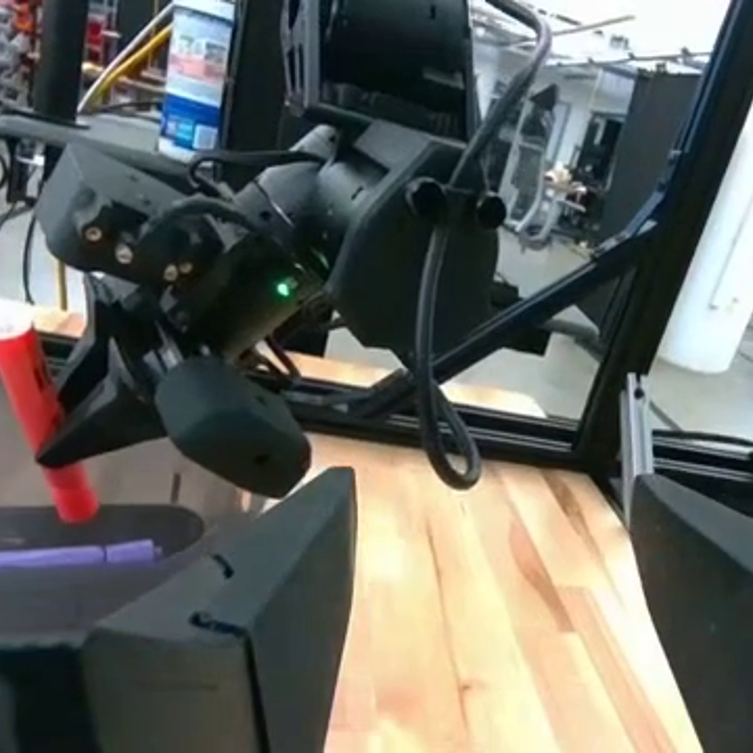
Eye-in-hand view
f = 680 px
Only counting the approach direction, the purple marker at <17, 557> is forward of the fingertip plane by 16.0 centimeters.
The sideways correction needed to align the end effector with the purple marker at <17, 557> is 20.1 centimeters to the left.
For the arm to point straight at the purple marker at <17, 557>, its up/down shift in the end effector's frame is 12.2 centimeters down.
